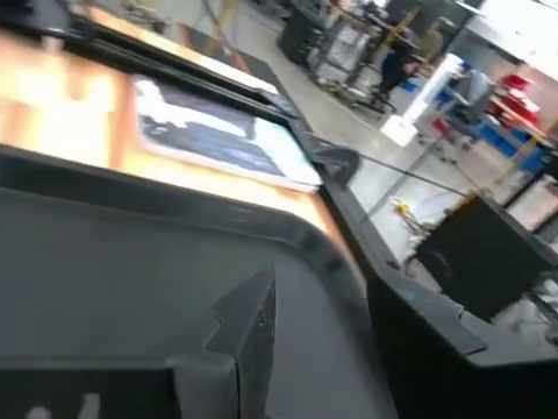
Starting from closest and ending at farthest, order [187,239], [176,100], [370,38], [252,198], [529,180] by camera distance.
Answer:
[187,239] < [252,198] < [176,100] < [529,180] < [370,38]

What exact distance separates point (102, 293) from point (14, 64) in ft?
0.881

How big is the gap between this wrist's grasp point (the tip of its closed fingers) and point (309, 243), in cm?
25.9

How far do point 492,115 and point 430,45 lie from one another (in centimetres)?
129.1

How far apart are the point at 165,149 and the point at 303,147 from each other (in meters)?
0.218

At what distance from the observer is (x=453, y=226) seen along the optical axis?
219.4 centimetres

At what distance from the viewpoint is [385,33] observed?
4.271m

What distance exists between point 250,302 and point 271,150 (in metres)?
0.425

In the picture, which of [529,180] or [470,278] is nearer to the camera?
[470,278]

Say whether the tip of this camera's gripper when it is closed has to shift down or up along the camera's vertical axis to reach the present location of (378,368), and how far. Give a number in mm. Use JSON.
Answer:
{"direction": "down", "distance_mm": 108}

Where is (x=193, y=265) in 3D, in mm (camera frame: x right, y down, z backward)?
(-65, 43, -289)

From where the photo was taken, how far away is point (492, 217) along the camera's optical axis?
2.004 metres

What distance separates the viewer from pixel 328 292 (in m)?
0.346

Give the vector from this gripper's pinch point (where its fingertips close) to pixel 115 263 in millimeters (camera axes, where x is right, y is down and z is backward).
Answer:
(-124, 17, -147)

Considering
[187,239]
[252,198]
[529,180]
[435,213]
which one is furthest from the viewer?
[435,213]

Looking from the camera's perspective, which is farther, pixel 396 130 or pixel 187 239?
pixel 396 130

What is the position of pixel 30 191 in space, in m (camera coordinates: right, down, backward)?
(-0.169, -0.012, -0.261)

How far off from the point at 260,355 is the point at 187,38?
11.623 ft

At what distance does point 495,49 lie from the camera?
15.323 feet

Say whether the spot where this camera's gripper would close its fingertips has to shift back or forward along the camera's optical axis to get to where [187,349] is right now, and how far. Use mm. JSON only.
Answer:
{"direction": "back", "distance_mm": 49}

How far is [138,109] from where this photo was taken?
0.404 metres

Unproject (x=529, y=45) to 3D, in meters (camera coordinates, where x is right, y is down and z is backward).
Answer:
(3.041, -1.982, -4.395)

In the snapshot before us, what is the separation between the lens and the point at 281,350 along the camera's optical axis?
0.272 metres

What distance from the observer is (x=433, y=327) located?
0.066m

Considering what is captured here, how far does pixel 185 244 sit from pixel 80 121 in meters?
0.161

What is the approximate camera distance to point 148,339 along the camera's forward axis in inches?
8.93

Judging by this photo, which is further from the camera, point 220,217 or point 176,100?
point 176,100
